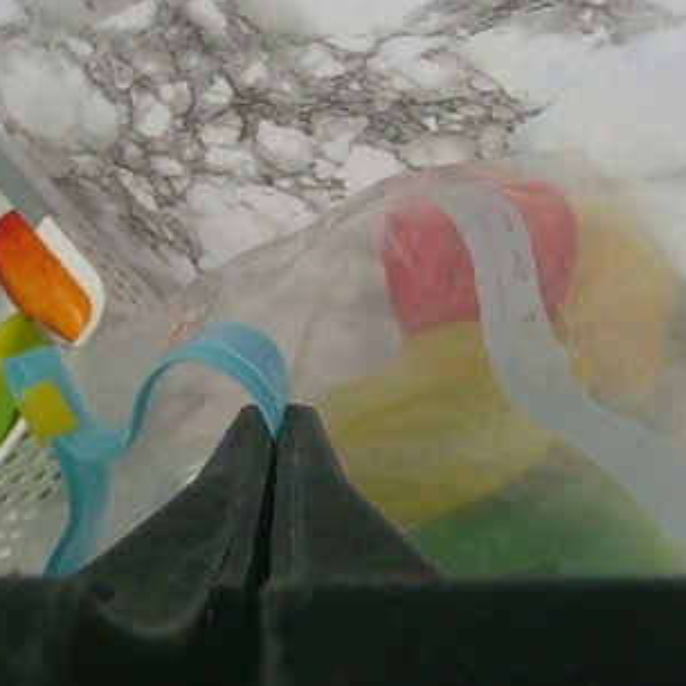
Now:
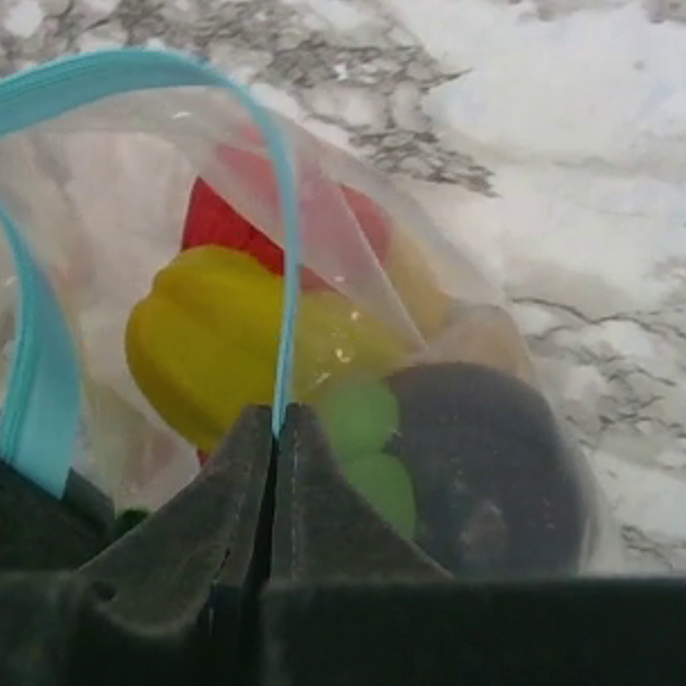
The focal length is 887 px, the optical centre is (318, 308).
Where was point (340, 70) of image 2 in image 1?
[430, 123]
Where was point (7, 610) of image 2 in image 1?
on the gripper
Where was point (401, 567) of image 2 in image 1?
on the gripper
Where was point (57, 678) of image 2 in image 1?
on the gripper
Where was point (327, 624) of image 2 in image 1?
on the gripper
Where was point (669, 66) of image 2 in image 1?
out of view
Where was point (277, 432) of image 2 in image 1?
on the gripper
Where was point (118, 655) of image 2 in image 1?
on the gripper
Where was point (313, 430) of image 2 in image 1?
on the gripper
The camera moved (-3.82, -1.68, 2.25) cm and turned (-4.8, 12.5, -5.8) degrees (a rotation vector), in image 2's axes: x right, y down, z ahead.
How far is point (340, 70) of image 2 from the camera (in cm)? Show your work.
Match in image 1: (430, 123)
Lens distortion: small
Corrected for the turn = (430, 123) rotated by (4.8, -12.5, 5.8) degrees = (258, 48)
Shift in x = 258 − 340 = -82 px
Pixels from centre = 258 − 318 = -60 px
Depth = (focal length × move right − pixels from centre × move ahead) / shift = (887 × (-3.82) − (-60) × 2.25) / (-82) = (-3388.34 − (-135)) / (-82) = -3253.34 / (-82) = 39.7 cm
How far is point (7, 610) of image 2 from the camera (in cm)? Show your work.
Match in image 1: it moves with the camera, so can't triangulate
Estimated depth ≈ 3.3 cm
